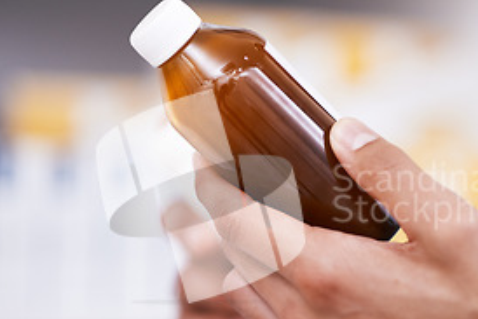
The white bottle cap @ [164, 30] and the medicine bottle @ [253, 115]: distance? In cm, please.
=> About 5.1 cm
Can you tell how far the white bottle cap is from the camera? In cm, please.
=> About 49.2 cm
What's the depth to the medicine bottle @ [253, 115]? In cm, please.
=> About 48.2 cm
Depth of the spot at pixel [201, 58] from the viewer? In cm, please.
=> About 49.2 cm
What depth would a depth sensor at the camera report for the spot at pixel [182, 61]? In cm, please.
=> About 49.4 cm
